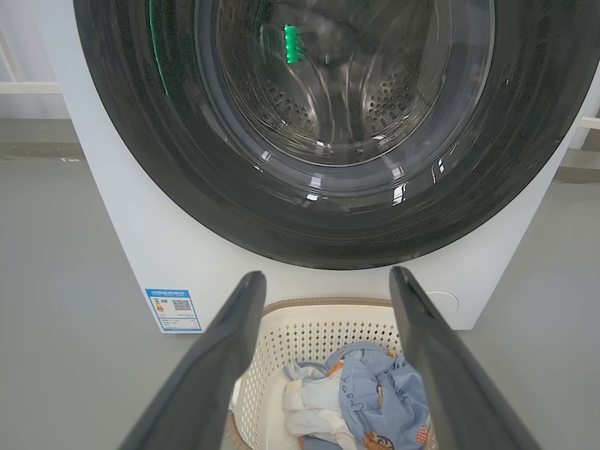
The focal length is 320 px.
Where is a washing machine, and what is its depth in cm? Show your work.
Position in the image: (324, 137)
Edges: (90, 166), (557, 166)
Size in the image = 557 - 90 = 467 px
Real size ≈ 57.3 cm
Distance = focal length * real size / size in the image = 320 * 57.3 / 467 = 39.3 cm
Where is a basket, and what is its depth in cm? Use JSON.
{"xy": [310, 325], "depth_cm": 50.6}
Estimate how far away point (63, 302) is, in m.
0.598
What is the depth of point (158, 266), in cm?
45.2
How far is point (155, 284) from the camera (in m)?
0.474
